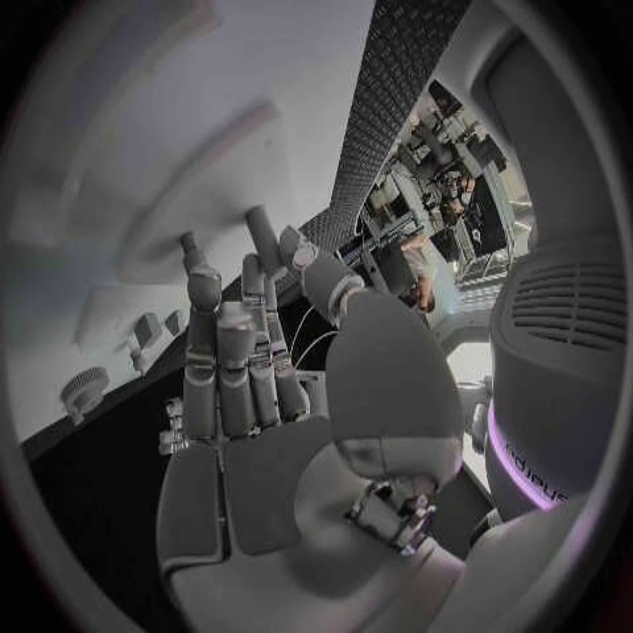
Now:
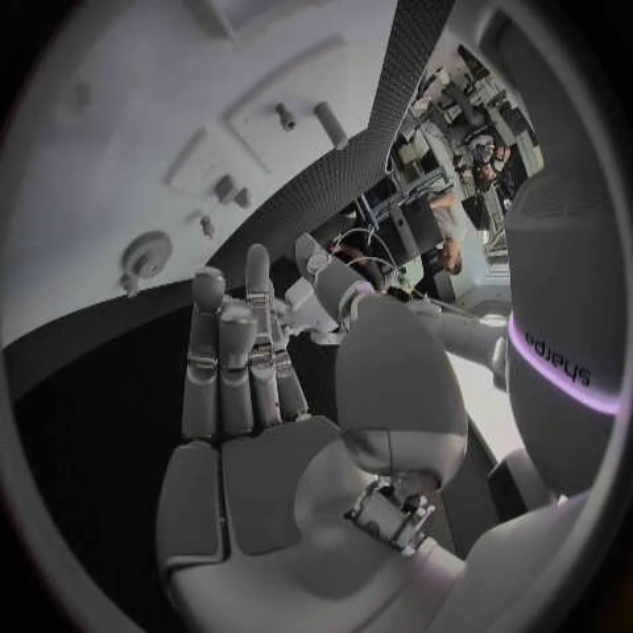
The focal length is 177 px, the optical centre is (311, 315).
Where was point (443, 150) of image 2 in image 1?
[413, 191]
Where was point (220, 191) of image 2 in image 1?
[141, 335]
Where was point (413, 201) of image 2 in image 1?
[384, 245]
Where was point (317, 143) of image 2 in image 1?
hidden
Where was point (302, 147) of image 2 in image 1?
[241, 251]
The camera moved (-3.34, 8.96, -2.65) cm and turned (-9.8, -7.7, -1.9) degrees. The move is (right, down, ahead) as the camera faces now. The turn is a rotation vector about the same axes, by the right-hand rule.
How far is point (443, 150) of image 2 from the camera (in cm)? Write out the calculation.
Match in image 1: (413, 191)
Lens distortion: too large to triangulate
Estimated depth ≈ 189.7 cm
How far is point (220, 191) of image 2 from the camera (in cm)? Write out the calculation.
Match in image 1: (141, 335)
Lens distortion: too large to triangulate
Estimated depth ≈ 15.2 cm
